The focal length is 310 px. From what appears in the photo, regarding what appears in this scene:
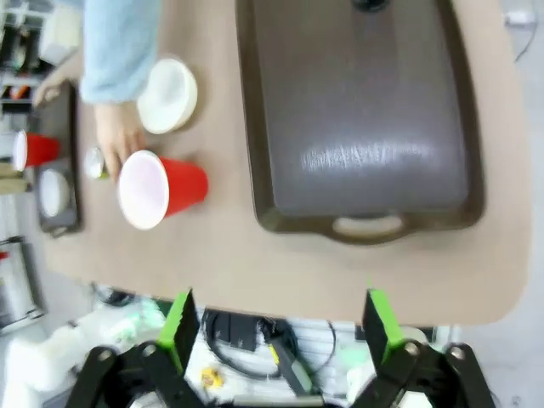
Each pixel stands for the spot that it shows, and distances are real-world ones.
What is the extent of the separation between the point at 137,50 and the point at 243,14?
0.160 metres

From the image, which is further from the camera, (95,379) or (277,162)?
(277,162)

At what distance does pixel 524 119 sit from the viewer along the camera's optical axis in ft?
0.867

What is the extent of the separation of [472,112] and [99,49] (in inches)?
17.54

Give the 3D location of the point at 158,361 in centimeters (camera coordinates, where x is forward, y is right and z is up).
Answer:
(8.4, -3.7, -4.7)

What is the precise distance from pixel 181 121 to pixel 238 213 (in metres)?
0.163

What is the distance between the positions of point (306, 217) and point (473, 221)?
0.209 meters

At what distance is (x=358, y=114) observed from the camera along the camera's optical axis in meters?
0.351

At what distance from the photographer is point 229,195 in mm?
452

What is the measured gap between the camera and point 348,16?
332mm

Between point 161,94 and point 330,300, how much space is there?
0.394 m

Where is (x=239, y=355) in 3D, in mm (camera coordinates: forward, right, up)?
(684, -89, -349)

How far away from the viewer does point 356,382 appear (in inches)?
19.61

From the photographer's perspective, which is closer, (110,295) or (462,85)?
(462,85)

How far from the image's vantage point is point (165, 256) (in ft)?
1.744

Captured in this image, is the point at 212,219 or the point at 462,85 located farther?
the point at 212,219

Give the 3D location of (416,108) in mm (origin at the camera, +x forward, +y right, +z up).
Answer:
(320, 164, 119)

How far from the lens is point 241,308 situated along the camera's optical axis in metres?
0.476

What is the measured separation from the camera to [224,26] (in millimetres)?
414

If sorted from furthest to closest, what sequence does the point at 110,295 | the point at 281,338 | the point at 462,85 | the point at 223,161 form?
the point at 110,295 > the point at 281,338 > the point at 223,161 > the point at 462,85

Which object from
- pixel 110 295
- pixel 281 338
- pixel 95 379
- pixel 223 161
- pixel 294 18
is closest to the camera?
pixel 95 379

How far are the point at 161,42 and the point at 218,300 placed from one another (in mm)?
466

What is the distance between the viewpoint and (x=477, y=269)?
31.8 centimetres
